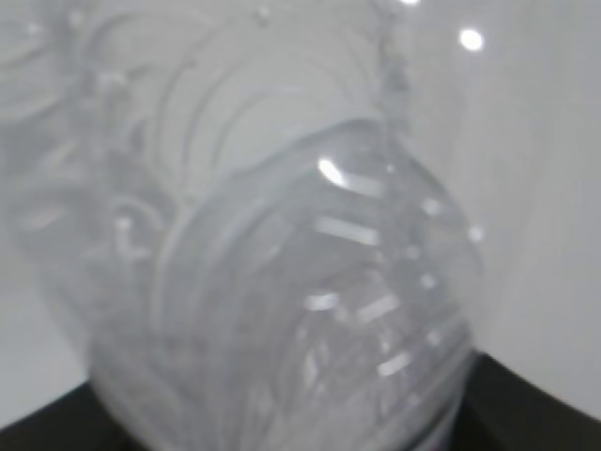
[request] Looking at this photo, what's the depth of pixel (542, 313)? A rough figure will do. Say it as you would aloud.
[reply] Thirty-one centimetres
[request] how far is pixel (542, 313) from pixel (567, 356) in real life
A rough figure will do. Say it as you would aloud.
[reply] Three centimetres
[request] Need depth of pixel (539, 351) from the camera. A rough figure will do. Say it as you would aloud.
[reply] Thirty centimetres
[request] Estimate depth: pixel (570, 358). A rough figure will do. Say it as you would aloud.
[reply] Thirty centimetres
